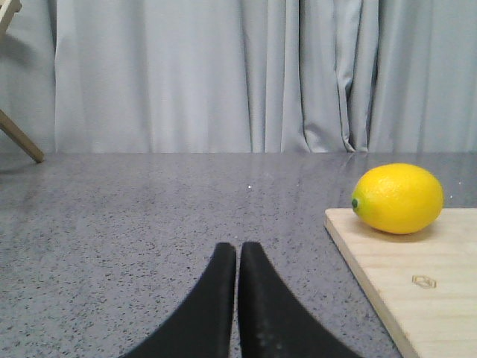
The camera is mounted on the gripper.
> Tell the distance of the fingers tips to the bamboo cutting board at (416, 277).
~21.8 cm
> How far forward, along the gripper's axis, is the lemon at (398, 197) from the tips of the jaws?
~19.0 cm
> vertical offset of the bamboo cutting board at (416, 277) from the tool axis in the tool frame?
down 10.7 cm
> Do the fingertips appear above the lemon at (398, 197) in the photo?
no
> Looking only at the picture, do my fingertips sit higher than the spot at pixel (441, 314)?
yes
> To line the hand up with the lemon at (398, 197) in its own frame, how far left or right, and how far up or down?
right 14.1 cm, down 6.7 cm
